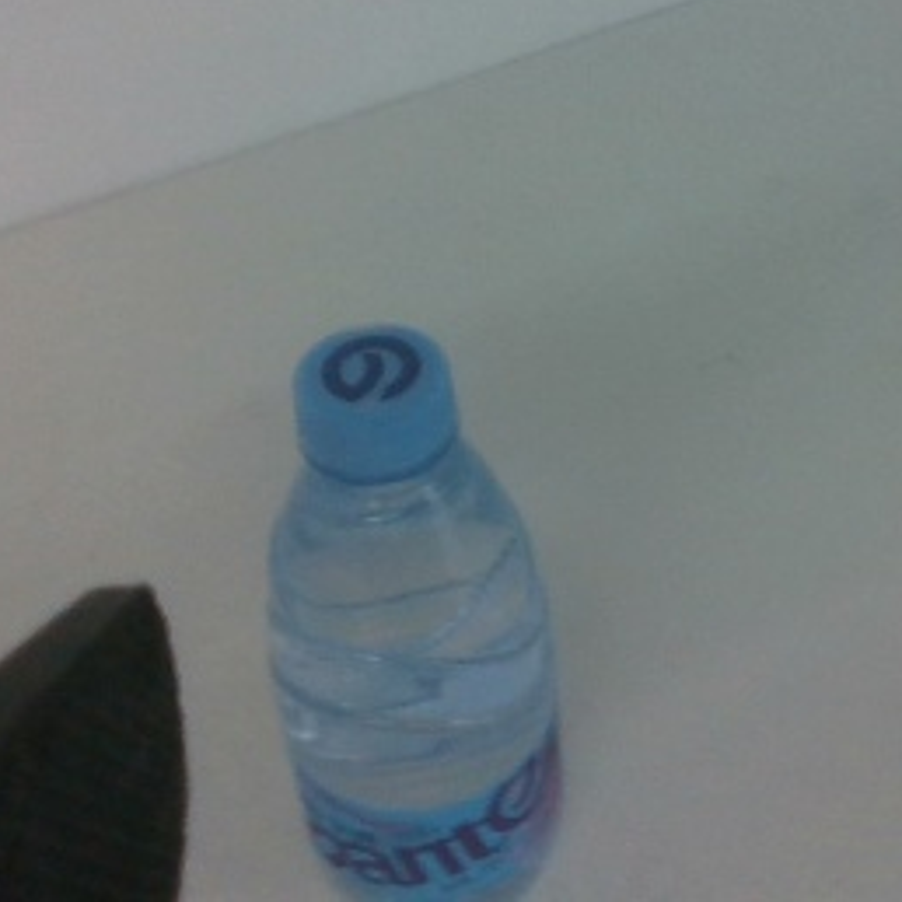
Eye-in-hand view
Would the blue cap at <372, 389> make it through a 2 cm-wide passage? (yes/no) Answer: No.
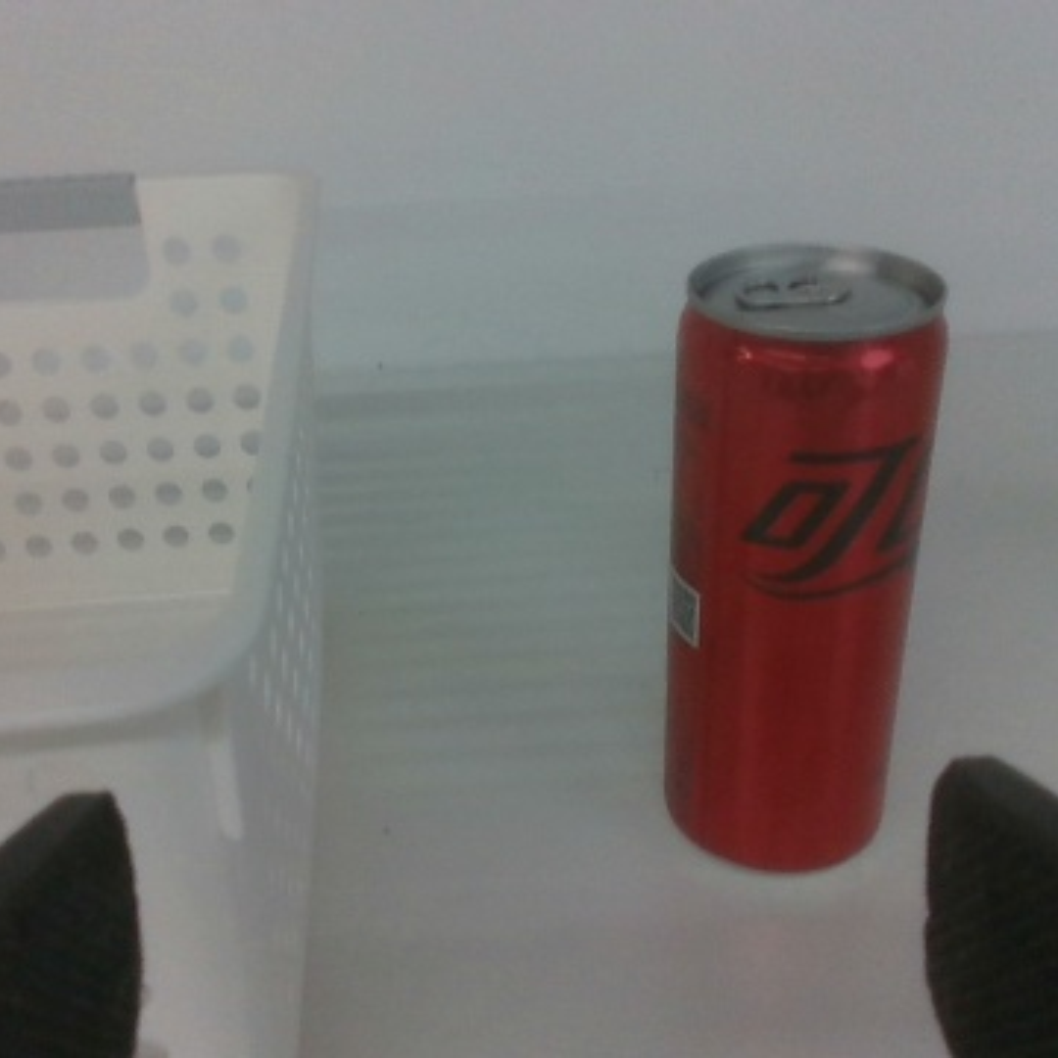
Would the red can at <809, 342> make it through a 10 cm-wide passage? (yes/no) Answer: Yes.
